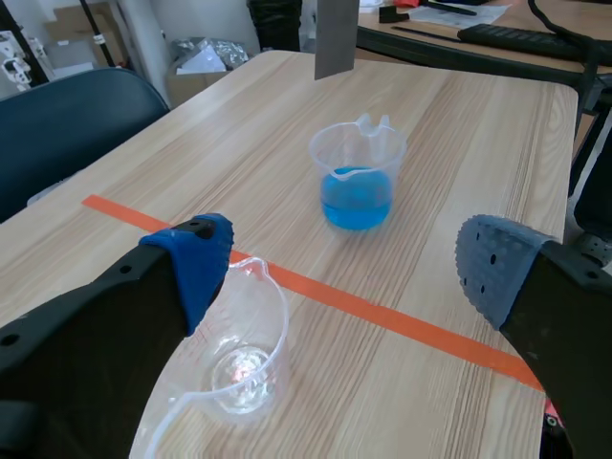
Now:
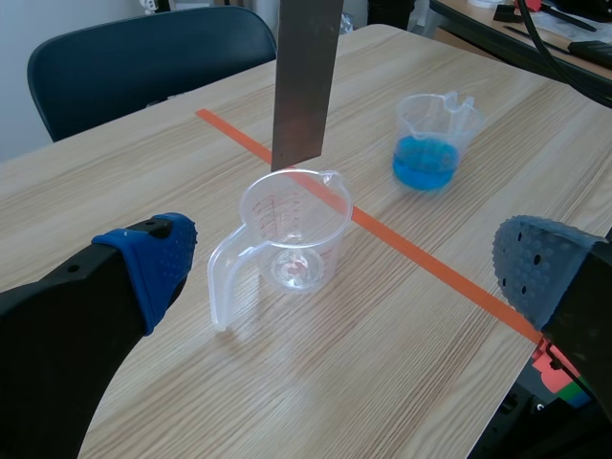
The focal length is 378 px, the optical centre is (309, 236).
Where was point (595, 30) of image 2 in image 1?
[475, 13]
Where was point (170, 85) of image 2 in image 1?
[49, 174]
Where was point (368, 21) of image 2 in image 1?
[261, 45]
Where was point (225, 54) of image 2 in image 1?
[106, 122]
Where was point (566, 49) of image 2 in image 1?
[457, 37]
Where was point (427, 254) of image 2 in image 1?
[391, 310]
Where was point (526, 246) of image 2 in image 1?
on the gripper
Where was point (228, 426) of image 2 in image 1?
out of view
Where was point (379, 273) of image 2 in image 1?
[342, 353]
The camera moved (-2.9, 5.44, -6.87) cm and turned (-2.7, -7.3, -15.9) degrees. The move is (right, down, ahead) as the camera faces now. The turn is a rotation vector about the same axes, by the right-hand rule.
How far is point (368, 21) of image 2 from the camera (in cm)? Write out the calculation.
Match in image 1: (261, 45)
Lens distortion: small
Corrected for the turn = (261, 45) rotated by (2.7, 7.3, 15.9) degrees = (366, 23)
Disparity in x = 366 - 368 = -2 px, too small to triangulate
Depth: about 246.2 cm
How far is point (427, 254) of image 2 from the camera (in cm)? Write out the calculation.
Match in image 1: (391, 310)
Lens distortion: small
Corrected for the turn = (391, 310) rotated by (2.7, 7.3, 15.9) degrees = (420, 321)
Disparity in y = 321 - 254 = 67 px
Pixels from centre = 321 - 236 = 85 px
Depth = (focal length * move down - pixels from centre * move ahead) / disparity = (378 * 5.44 - 85 * (-6.87)) / 67 = (2056.32 - (-583.95)) / 67 = 2640.27 / 67 = 39.4 cm
